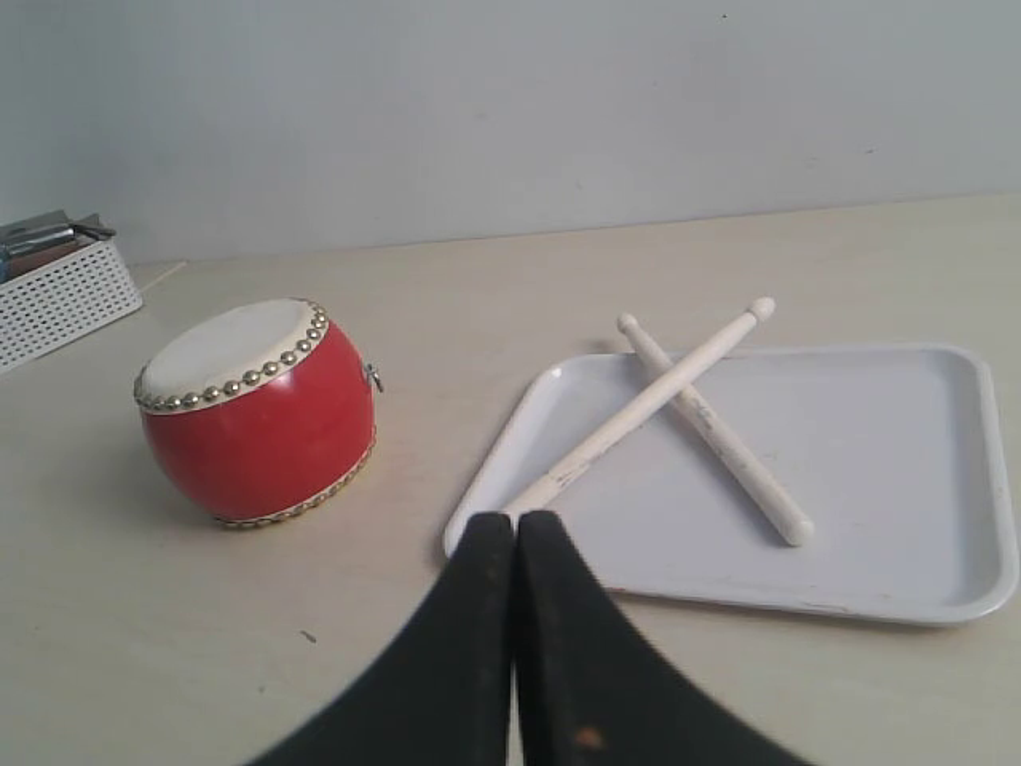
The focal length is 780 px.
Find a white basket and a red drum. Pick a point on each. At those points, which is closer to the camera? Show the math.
White basket: pixel (83, 291), depth ≈ 90.0 cm
Red drum: pixel (252, 402), depth ≈ 43.9 cm
Comparison: 43.9 < 90.0
Answer: red drum
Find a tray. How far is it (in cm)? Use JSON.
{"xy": [881, 434], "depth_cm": 40.8}
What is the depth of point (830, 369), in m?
0.463
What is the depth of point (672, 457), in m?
0.439
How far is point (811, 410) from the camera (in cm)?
43.9
